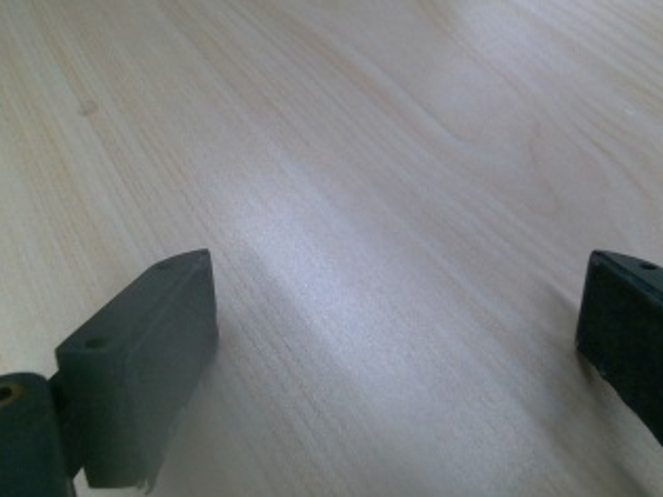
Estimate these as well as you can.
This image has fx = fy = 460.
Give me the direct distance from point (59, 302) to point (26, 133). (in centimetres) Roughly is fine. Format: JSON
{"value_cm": 6}
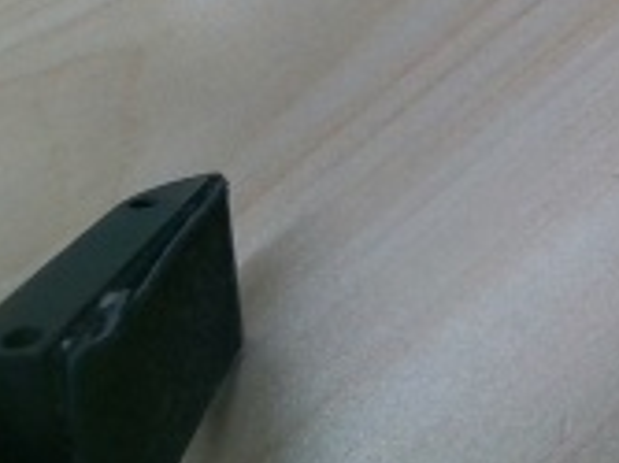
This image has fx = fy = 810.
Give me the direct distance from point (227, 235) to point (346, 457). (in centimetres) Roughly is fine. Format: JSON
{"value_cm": 3}
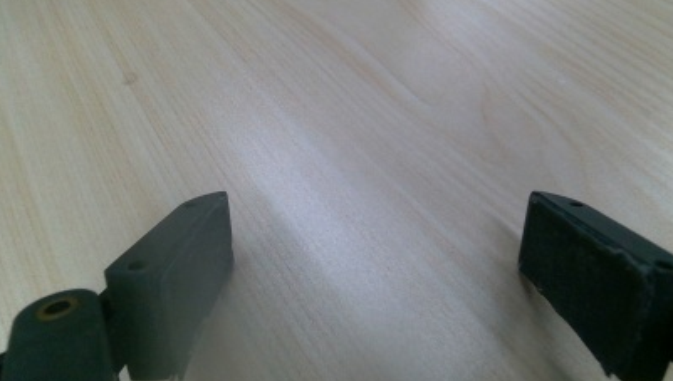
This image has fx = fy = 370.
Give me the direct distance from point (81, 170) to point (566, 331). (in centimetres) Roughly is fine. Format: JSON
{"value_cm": 15}
